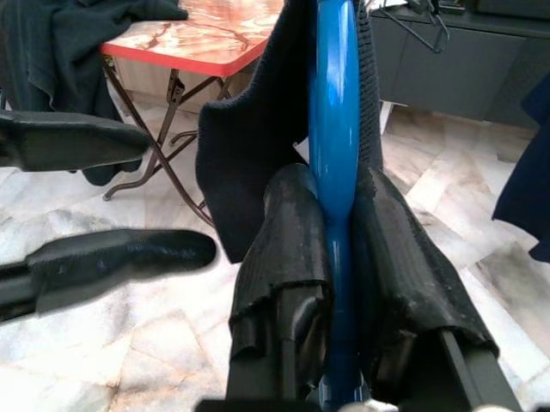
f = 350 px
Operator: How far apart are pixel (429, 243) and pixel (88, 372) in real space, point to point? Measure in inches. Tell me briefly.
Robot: About 40.6 inches apart.
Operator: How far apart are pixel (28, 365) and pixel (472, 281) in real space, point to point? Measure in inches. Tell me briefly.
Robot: About 48.4 inches apart.
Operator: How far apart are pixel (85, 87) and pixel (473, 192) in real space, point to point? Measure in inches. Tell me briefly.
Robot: About 52.6 inches apart.
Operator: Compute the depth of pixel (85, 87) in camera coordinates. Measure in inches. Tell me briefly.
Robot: Roughly 23.5 inches from the viewpoint.
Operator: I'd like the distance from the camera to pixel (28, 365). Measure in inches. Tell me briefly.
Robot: About 34.5 inches.
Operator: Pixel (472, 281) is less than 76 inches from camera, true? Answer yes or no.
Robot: Yes
